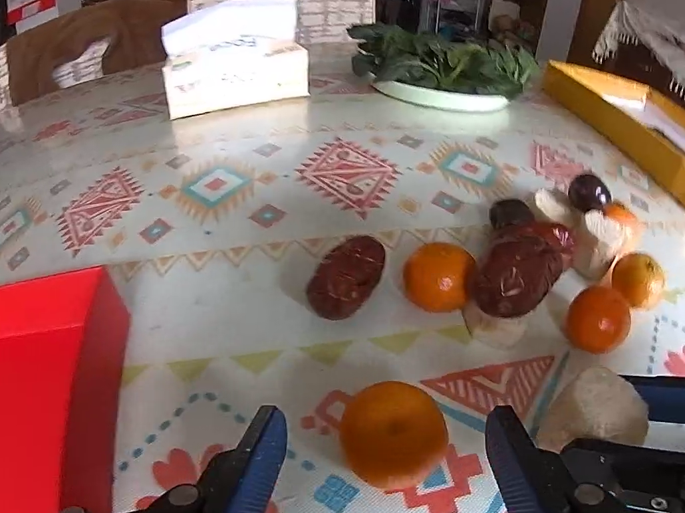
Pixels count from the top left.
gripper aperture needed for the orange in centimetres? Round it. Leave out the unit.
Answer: 3
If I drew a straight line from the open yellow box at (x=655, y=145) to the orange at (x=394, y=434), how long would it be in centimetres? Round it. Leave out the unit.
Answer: 39
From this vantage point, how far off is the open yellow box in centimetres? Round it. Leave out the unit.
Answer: 32
